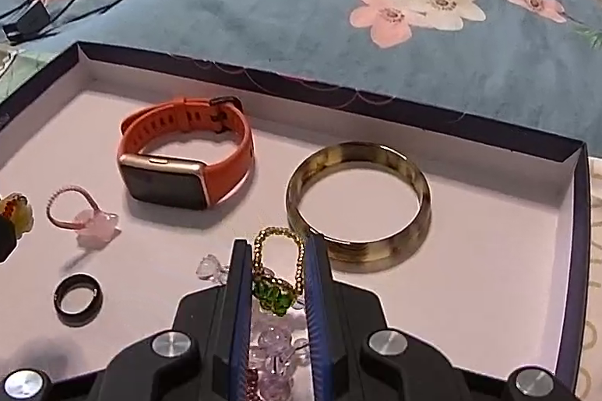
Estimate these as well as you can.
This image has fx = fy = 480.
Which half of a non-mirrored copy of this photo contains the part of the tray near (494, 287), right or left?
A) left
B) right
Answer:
B
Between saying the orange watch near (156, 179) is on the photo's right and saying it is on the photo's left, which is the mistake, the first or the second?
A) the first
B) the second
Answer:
A
